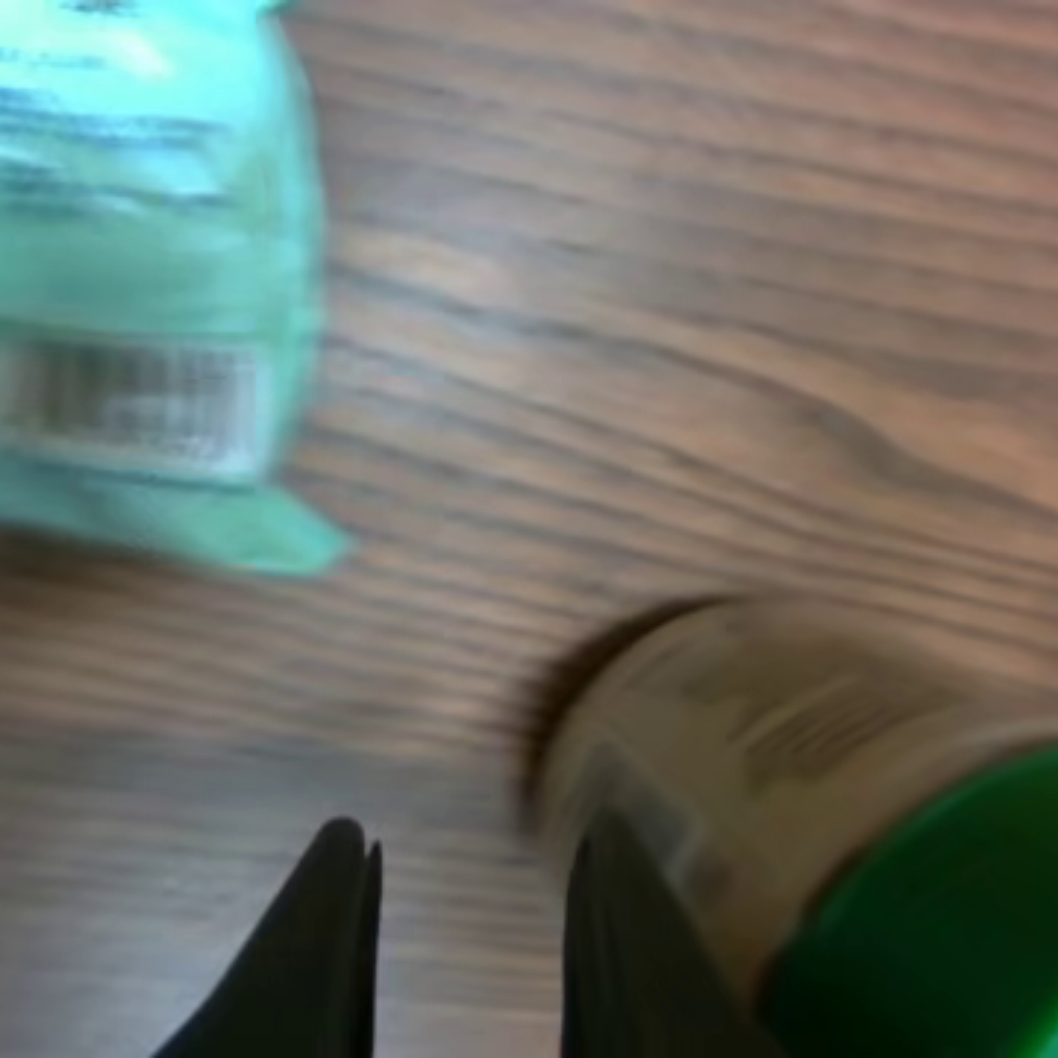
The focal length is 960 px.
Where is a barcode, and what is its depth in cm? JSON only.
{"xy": [127, 407], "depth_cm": 12.3}
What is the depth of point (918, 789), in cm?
9.2
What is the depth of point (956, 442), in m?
0.156
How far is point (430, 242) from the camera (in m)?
0.130
